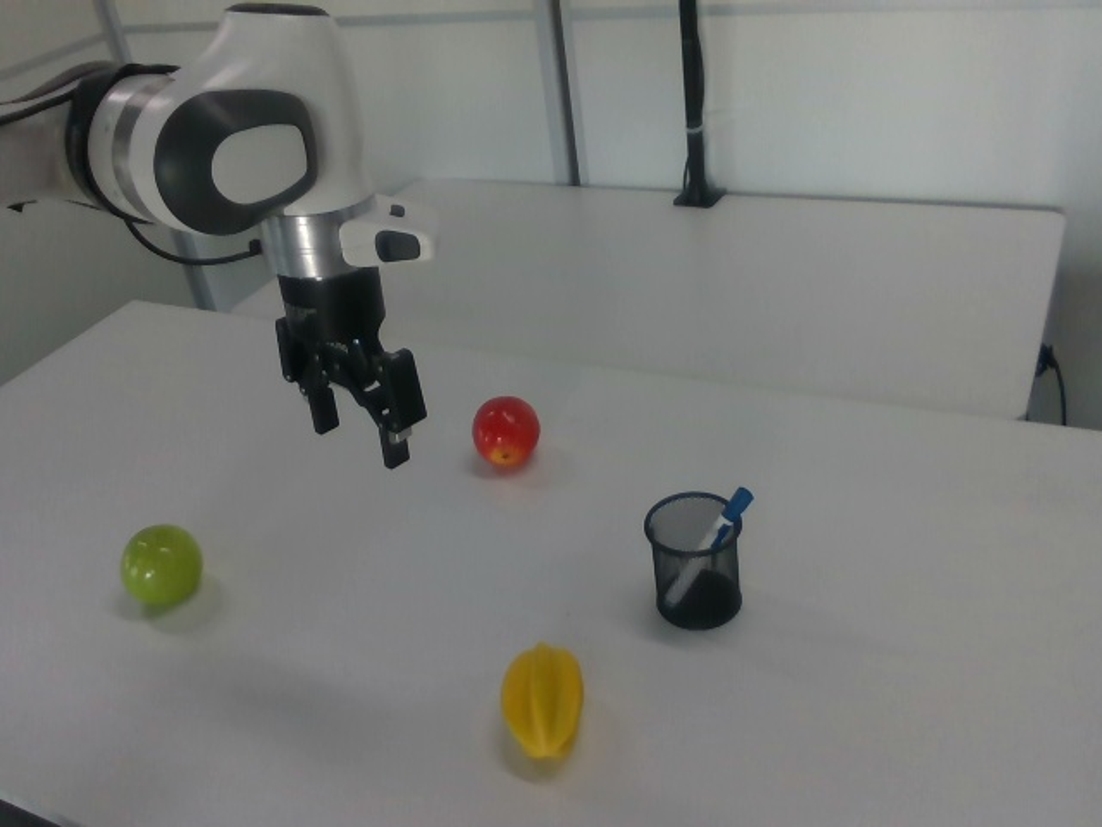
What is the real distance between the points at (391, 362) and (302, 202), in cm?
13.4
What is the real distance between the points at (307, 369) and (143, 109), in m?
0.261
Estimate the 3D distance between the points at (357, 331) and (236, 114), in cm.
19.6
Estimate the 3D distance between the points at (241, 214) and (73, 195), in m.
0.132
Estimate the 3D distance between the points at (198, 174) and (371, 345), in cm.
20.6
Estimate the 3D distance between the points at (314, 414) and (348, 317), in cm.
13.7
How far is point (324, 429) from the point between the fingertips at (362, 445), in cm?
4.4
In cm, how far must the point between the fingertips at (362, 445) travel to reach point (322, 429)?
4.4
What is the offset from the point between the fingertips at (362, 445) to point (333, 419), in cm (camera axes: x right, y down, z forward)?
-3.0, -2.1, 2.5
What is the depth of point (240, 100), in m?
0.648
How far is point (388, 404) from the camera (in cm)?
79.6
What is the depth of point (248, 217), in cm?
66.8
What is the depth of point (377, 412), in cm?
81.2
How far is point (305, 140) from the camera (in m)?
0.679
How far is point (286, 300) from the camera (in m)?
0.784
